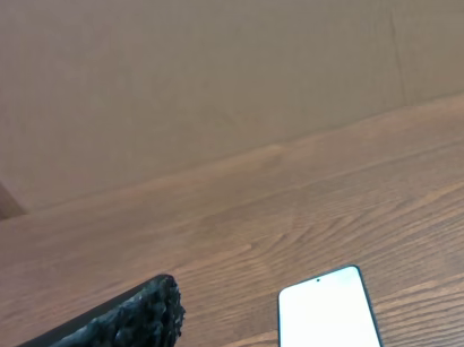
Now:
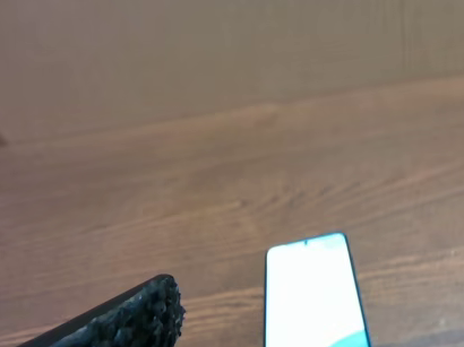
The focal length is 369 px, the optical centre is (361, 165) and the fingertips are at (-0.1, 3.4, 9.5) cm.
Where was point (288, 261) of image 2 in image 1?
[300, 300]
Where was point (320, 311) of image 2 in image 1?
out of view
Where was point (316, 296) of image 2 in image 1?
[332, 335]
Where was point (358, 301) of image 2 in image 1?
[376, 335]
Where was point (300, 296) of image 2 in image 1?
[315, 336]
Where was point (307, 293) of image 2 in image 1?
[322, 332]
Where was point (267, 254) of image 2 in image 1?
[279, 296]
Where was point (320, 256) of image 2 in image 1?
[334, 291]
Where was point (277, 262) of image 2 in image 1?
[289, 303]
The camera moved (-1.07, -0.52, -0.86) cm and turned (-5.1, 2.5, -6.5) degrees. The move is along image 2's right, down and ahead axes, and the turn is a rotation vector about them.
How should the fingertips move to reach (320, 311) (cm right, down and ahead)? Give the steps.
Match in image 1: out of view, so can't triangulate
Depth by eye ≈ 27.8 cm
Right of the camera = (x − centre x) × depth / focal length = (320 − 361) × 27.8 / 369 = -3.1 cm
Down from the camera = (y − centre y) × depth / focal length = (311 − 165) × 27.8 / 369 = 11.0 cm
Offset = (right, down, depth) − fingertips = (-3.1, 11.0, 27.8) − (-0.1, 3.4, 9.5) = (-3.0, 7.6, 18.3) cm
Between the fingers? no
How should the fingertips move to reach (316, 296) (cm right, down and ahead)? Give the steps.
Match in image 1: (332, 335)
Lens distortion: small
Corrected for the turn = (332, 335) rotated by (5.1, -2.5, 6.5) degrees = (300, 292)
Parallax in x = 300 − 316 = -16 px
Pixels from centre = 300 − 361 = -61 px
Depth = (focal length × move right − pixels from centre × move ahead) / parallax = (369 × (-1.07) − (-61) × (-0.86)) / (-16) = (-394.83 − 52.46) / (-16) = -447.29 / (-16) = 28.0 cm
Right of the camera = (x − centre x) × depth / focal length = (316 − 361) × 28.0 / 369 = -3.4 cm
Down from the camera = (y − centre y) × depth / focal length = (296 − 165) × 28.0 / 369 = 9.9 cm
Offset = (right, down, depth) − fingertips = (-3.4, 9.9, 28.0) − (-0.1, 3.4, 9.5) = (-3.3, 6.5, 18.5) cm
Between the fingers? no
